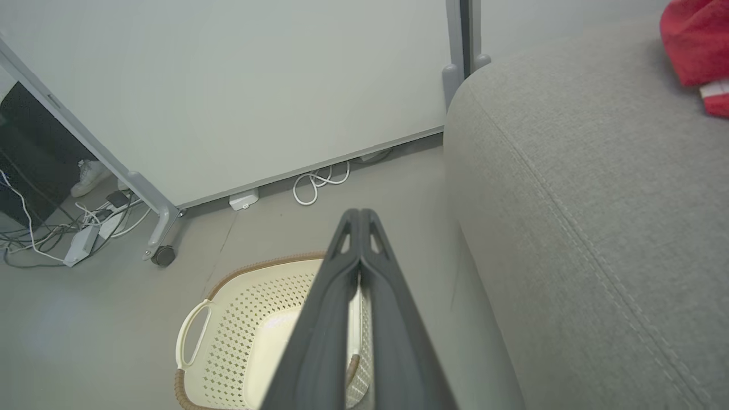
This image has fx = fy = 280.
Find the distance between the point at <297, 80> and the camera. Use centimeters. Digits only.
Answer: 67.1
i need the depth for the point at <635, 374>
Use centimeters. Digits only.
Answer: 14.2
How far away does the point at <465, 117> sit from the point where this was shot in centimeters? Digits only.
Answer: 37.0
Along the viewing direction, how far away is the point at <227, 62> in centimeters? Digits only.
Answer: 63.0
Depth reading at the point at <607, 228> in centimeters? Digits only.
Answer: 18.0
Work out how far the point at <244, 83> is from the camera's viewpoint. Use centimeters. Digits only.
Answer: 66.5
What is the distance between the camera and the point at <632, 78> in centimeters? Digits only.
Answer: 24.5
